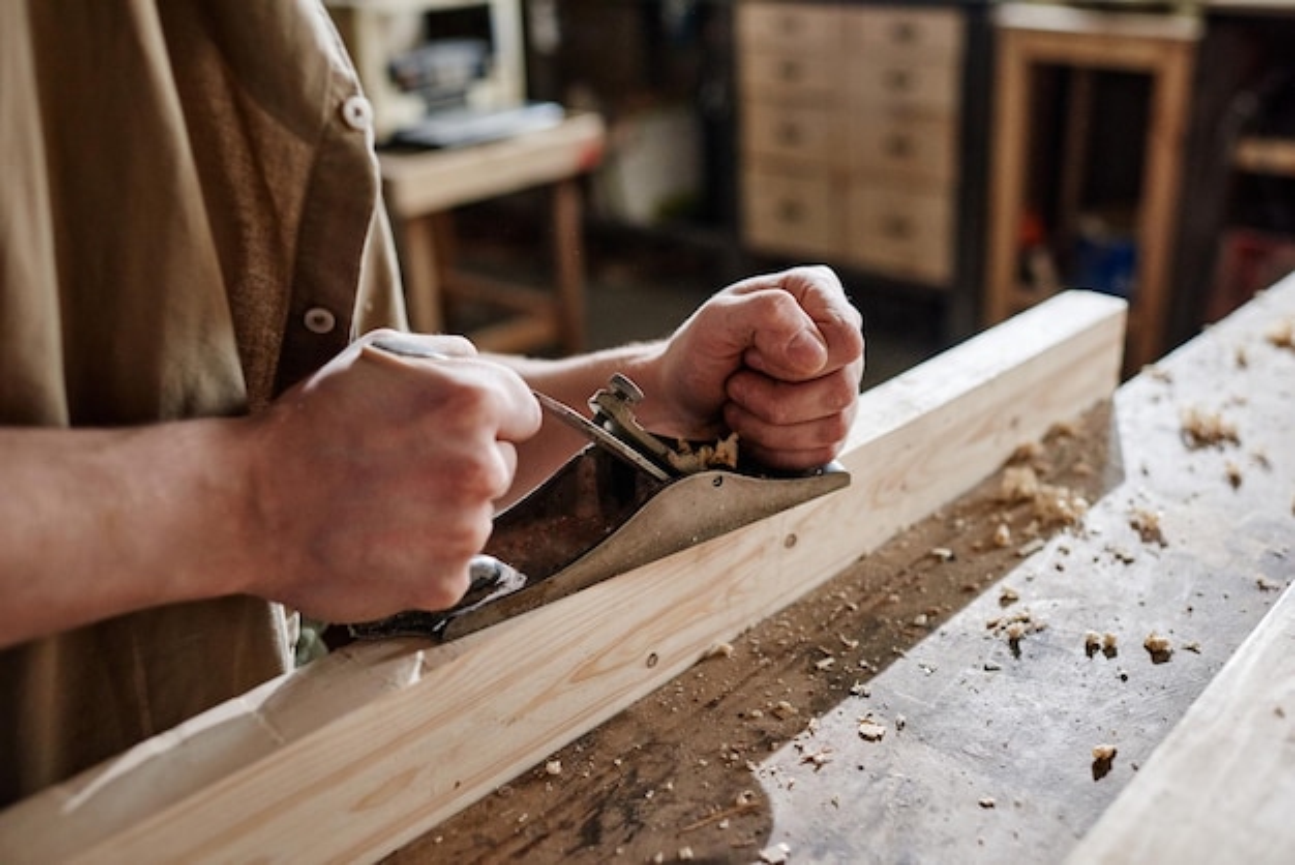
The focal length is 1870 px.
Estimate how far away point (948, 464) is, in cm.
93.0
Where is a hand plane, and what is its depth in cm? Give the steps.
Pixel: (607, 516)
Edges: (350, 632), (838, 466)
Span in the image = √((838 - 350)² + (632 - 466)²) = 515 px
True span ≈ 22.0 cm
Distance from the camera = focal length × true span / span in the image = 1870 × 22.0 / 515 = 79.9 cm
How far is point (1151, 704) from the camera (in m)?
0.771
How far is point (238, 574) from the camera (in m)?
0.677
